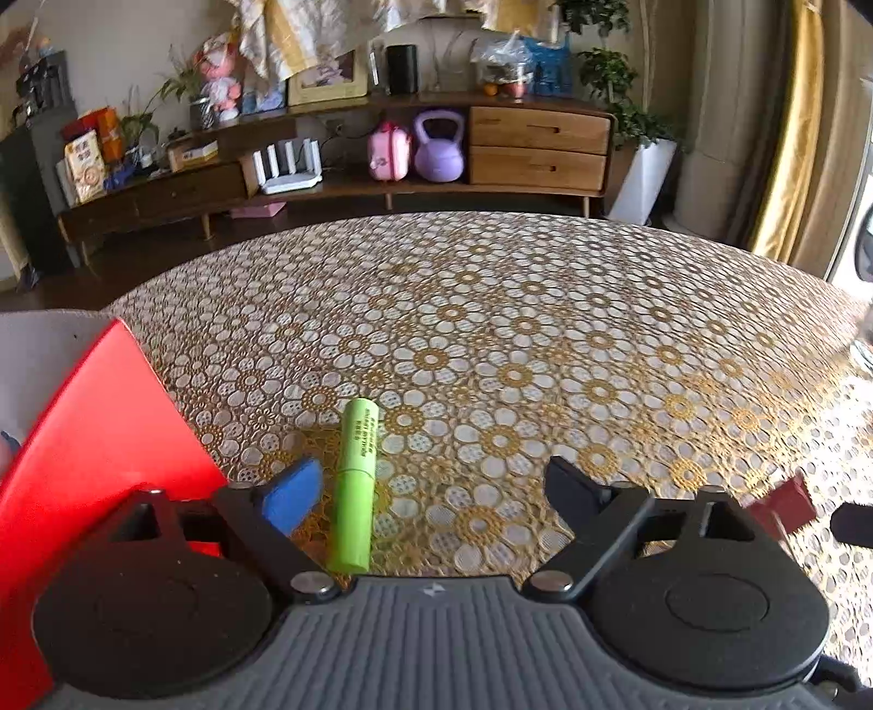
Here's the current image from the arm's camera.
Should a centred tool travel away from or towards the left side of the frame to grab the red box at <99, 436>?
towards

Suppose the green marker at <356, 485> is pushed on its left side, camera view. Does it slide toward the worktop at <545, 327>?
yes

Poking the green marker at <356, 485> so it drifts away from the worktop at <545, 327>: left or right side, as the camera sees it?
right

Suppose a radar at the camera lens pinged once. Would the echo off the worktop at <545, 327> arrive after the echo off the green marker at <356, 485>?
yes

